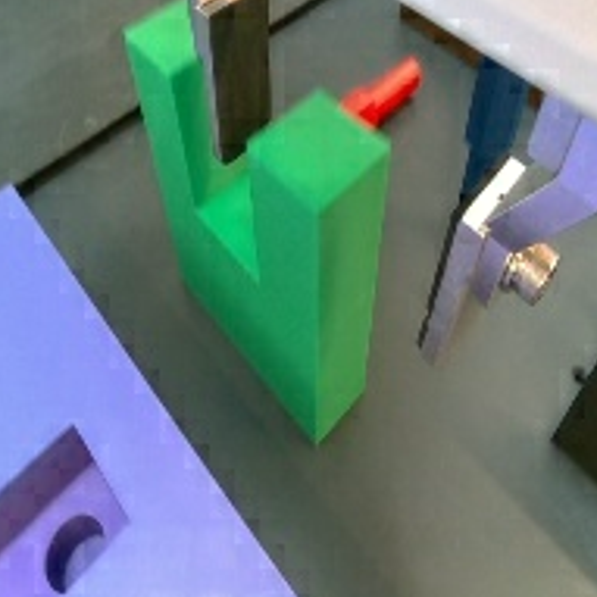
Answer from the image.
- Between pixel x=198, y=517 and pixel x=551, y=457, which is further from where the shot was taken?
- Pixel x=551, y=457
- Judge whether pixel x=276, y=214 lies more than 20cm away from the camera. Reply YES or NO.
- NO
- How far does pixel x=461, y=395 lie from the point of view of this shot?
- Roughly 21.4cm
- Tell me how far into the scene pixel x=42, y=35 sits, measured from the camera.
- Roughly 28.8cm
